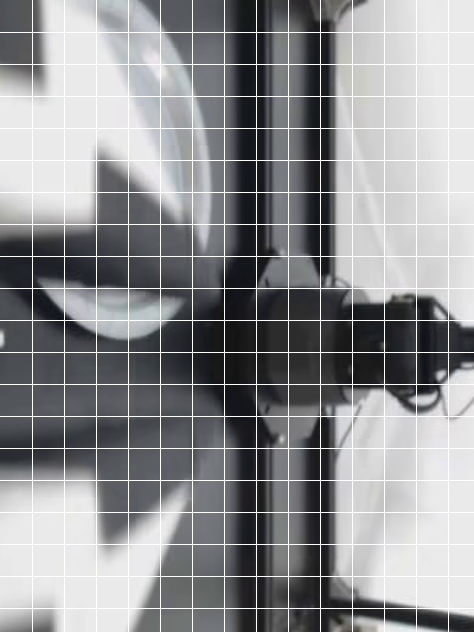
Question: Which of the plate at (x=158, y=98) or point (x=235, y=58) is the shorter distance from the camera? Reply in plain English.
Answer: Going with the plate at (x=158, y=98).

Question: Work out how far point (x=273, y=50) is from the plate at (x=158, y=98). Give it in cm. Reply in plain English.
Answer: About 19 cm apart.

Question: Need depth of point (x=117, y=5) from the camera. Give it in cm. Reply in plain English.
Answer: Approximately 54 cm.

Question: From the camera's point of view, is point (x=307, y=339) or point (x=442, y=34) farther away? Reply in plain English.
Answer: Farther: point (x=442, y=34)

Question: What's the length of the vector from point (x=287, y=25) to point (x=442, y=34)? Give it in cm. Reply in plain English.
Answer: Approximately 24 cm.

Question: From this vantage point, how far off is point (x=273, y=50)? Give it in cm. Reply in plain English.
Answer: Maybe 75 cm.

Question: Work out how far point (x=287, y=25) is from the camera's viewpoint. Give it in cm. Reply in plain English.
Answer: The depth is 81 cm.

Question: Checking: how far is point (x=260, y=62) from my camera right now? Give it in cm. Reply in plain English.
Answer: Its depth is about 74 cm.

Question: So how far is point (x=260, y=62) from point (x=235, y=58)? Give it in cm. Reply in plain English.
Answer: Best guess: 3 cm.

